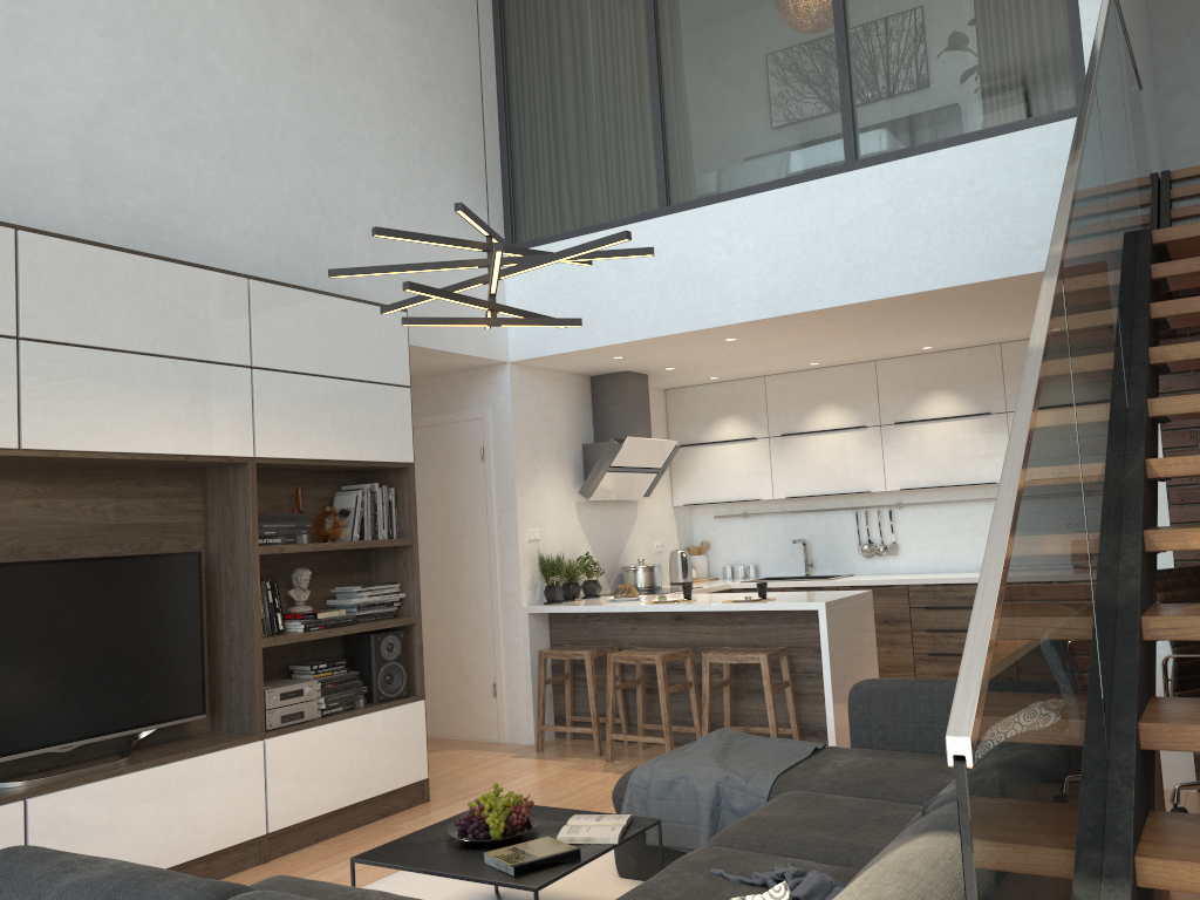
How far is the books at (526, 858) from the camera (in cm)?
303.6
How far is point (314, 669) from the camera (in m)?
4.891
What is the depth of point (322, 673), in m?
4.886
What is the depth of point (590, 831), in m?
3.291
